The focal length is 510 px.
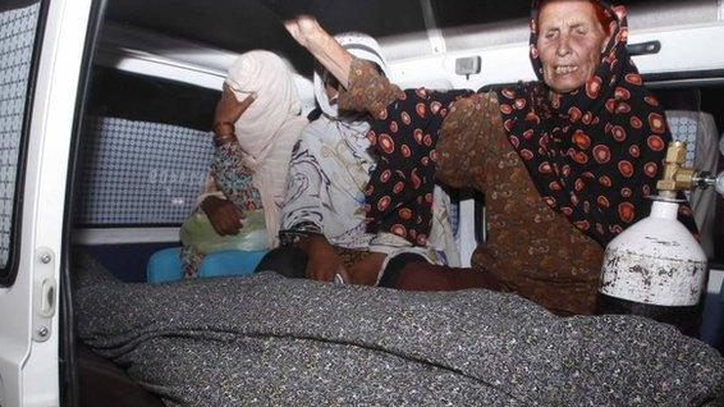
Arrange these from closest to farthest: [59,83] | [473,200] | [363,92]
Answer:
[59,83]
[363,92]
[473,200]

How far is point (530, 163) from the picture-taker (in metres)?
1.99

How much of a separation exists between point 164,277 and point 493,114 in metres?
1.94

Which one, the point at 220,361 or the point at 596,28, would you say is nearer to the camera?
the point at 220,361

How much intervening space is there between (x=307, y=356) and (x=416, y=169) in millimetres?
1323

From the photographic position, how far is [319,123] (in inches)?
108

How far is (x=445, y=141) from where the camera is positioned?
7.08 ft

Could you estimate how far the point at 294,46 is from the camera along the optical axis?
113 inches

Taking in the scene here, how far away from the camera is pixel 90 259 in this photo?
7.04ft

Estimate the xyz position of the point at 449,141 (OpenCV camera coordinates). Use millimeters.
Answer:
(369, -261, 2150)

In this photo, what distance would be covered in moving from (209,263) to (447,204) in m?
1.18

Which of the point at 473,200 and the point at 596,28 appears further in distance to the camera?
the point at 473,200

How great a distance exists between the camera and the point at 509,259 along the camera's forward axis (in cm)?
207

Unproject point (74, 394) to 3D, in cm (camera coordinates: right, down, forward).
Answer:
(-63, 42, 114)

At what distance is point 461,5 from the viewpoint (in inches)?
84.0

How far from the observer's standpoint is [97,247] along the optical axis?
8.89 ft

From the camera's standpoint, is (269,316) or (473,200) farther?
(473,200)

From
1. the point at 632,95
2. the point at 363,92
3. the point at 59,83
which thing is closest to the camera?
the point at 59,83

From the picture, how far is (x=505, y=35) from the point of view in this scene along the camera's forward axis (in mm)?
2101

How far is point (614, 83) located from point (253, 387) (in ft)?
4.96

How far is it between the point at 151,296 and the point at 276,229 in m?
1.36

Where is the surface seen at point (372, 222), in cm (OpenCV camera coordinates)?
(5, 9, 245)

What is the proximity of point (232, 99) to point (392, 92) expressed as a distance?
1103 mm
